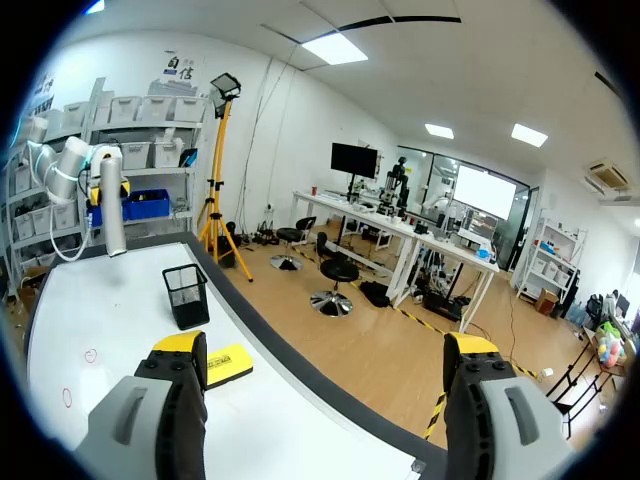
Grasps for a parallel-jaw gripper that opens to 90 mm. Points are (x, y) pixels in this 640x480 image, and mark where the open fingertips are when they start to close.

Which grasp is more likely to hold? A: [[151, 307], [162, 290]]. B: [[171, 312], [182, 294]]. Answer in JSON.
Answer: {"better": "B", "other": "finger_hits_object"}

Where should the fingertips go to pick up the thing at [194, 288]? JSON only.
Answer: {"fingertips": [[163, 292], [206, 285]]}

